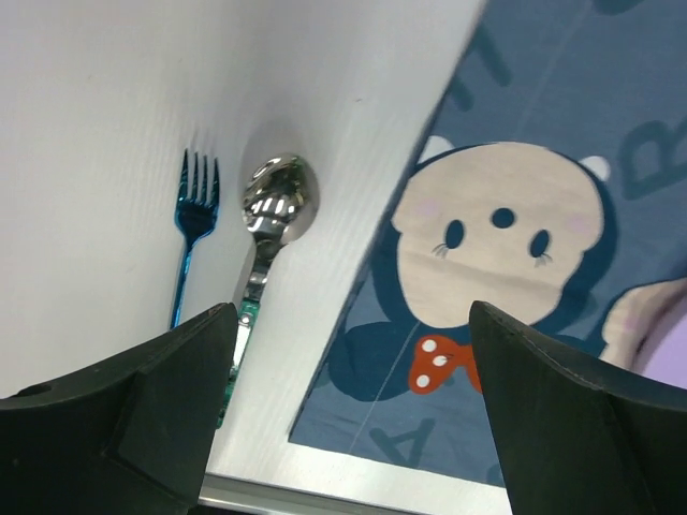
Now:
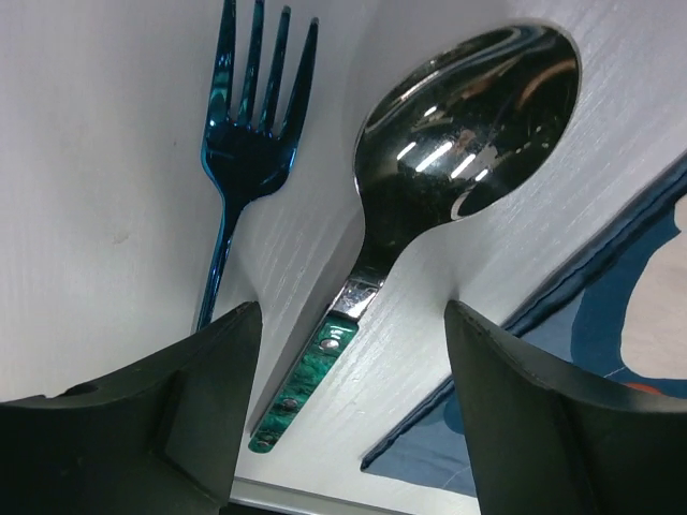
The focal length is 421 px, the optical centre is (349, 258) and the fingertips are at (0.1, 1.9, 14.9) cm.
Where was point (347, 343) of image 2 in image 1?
[256, 317]
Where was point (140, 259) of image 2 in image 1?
[138, 281]
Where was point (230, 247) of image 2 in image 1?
[188, 267]
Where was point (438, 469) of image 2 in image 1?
[341, 433]
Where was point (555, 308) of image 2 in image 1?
[361, 284]
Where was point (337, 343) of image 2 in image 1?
[250, 318]
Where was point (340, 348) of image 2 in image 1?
[252, 320]
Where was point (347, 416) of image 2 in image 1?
[270, 387]
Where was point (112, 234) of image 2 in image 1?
[124, 267]
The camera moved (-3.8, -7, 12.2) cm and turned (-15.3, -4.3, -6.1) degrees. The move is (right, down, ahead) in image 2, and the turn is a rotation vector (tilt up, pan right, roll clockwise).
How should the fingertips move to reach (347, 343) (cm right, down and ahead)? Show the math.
Same point in image 1: (256, 317)
Lens distortion: small
With the camera's turn undone = (256, 317) rotated by (15.3, 4.3, 6.1) degrees = (289, 196)
Shift in y = 196 - 343 = -147 px
Pixels from centre = 196 - 258 = -62 px
Depth = (focal length × move down - pixels from centre × move ahead) / shift = (421 × (-7) - (-62) × 12.2) / (-147) = (-2947 - (-756.4)) / (-147) = -2190.6 / (-147) = 14.9 cm
Right of the camera = (x - centre x) × depth / focal length = (347 - 349) × 14.9 / 421 = -0.1 cm
Down from the camera = (y - centre y) × depth / focal length = (343 - 258) × 14.9 / 421 = 3.0 cm
Offset = (right, down, depth) - fingertips = (-0.1, 3.0, 14.9) - (0.1, 1.9, 14.9) = (-0.2, 1.1, 0.0) cm
Between the fingers? yes
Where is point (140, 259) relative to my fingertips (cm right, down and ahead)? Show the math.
Same point in image 1: (138, 281)
Lens distortion: small
With the camera's turn undone = (138, 281) rotated by (15.3, 4.3, 6.1) degrees = (176, 147)
Shift in y = 147 - 259 = -112 px
Pixels from centre = 147 - 258 = -111 px
Depth = (focal length × move down - pixels from centre × move ahead) / shift = (421 × (-7) - (-111) × 12.2) / (-112) = (-2947 - (-1354.2)) / (-112) = -1592.8 / (-112) = 14.2 cm
Right of the camera = (x - centre x) × depth / focal length = (140 - 349) × 14.2 / 421 = -7.0 cm
Down from the camera = (y - centre y) × depth / focal length = (259 - 258) × 14.2 / 421 = 0.0 cm
Offset = (right, down, depth) - fingertips = (-7.0, 0.0, 14.2) - (0.1, 1.9, 14.9) = (-7.1, -1.9, -0.7) cm
Between the fingers? no
